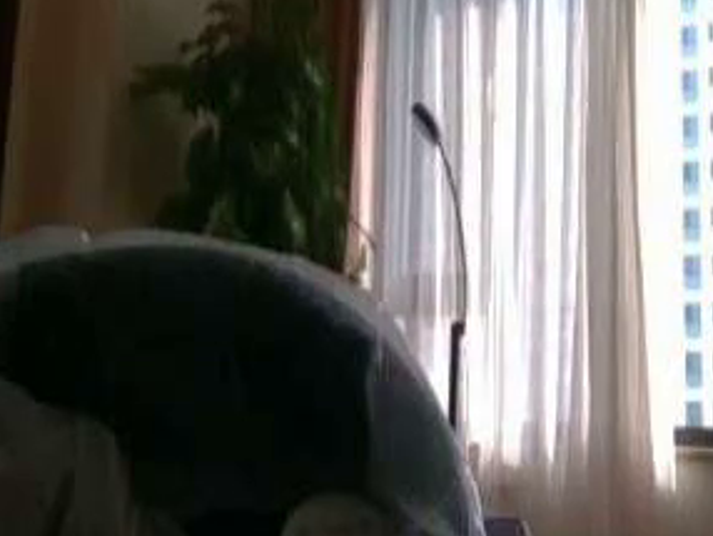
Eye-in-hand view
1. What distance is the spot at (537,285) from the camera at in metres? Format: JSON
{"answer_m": 3.01}
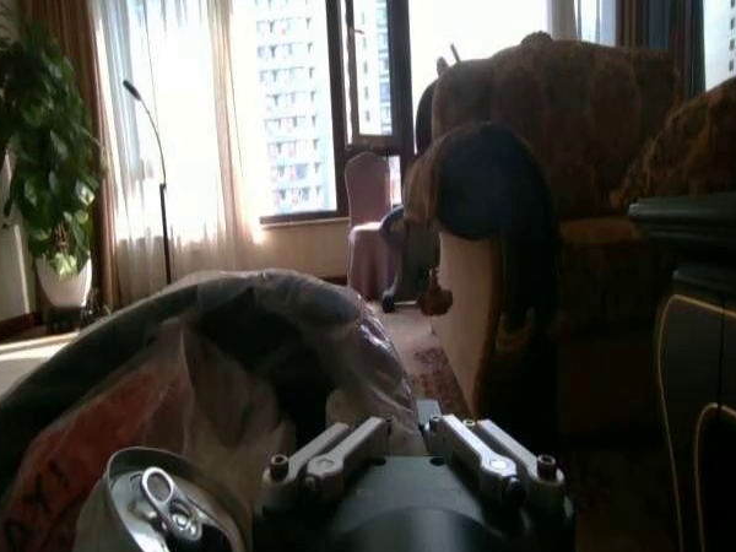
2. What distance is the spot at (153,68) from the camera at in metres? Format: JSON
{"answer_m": 3.46}
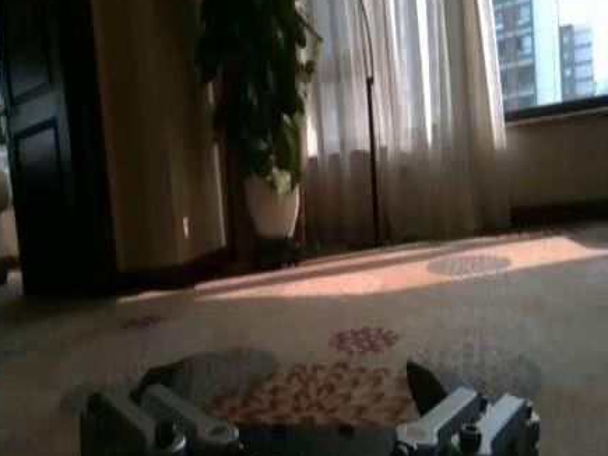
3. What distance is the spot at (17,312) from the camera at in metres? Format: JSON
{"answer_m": 2.36}
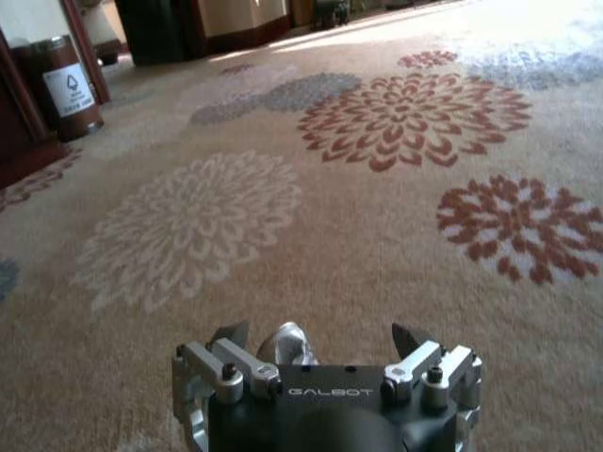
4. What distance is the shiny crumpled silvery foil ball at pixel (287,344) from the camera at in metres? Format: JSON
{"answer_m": 0.29}
